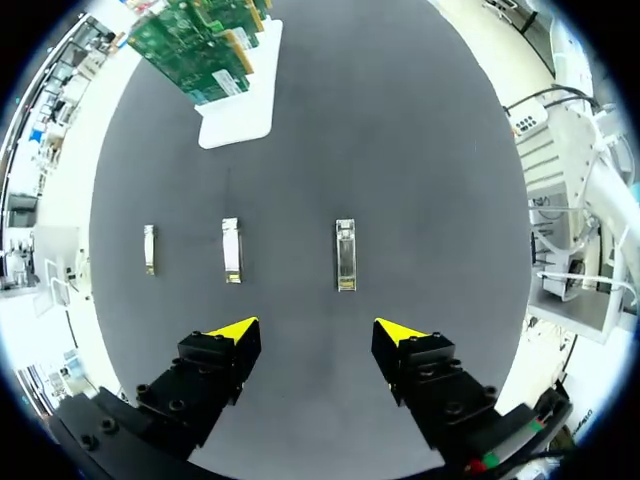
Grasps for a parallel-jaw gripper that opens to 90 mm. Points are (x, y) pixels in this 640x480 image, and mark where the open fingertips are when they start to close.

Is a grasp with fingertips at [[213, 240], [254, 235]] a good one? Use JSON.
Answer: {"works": true}

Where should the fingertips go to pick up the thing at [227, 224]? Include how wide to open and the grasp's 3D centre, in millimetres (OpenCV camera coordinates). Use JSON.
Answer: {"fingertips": [[217, 250], [251, 251]], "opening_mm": 36, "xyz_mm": [-79, 6, 176]}

